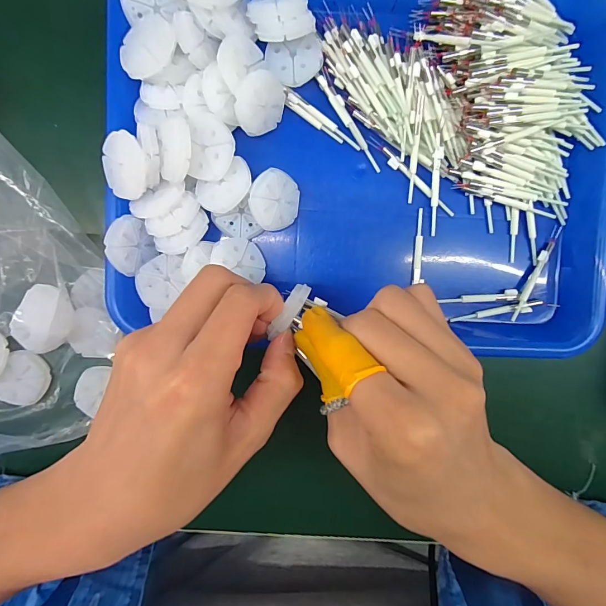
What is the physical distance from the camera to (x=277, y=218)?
0.245 metres

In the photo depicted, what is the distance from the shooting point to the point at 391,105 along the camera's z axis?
23.5 cm

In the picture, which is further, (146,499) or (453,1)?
(453,1)

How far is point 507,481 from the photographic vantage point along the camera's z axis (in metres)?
0.195

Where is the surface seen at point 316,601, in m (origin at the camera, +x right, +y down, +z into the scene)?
(0.012, 0.232, 0.301)

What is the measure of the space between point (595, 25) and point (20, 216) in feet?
1.320

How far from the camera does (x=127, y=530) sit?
0.179 m

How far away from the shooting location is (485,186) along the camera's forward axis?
9.60 inches

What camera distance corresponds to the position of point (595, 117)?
232mm

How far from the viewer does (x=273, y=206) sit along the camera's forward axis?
0.241 m

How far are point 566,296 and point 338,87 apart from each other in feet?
0.722

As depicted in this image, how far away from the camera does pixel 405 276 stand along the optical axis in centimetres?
26.3

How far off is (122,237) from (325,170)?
0.461 ft

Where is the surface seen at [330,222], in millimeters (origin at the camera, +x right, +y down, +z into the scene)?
(21, -59, 265)

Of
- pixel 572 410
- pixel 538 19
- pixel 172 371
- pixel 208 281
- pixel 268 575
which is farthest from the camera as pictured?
pixel 268 575

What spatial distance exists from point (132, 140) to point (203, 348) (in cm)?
14.2

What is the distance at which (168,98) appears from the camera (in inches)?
9.34

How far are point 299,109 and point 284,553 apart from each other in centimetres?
38.4

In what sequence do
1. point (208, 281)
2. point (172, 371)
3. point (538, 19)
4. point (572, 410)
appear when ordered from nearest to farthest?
point (172, 371) < point (208, 281) < point (538, 19) < point (572, 410)

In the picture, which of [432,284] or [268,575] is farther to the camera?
[268,575]

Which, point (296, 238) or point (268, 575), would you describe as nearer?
point (296, 238)

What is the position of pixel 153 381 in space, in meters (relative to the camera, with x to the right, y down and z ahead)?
(-0.060, 0.031, 0.155)

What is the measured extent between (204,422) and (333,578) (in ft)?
0.953
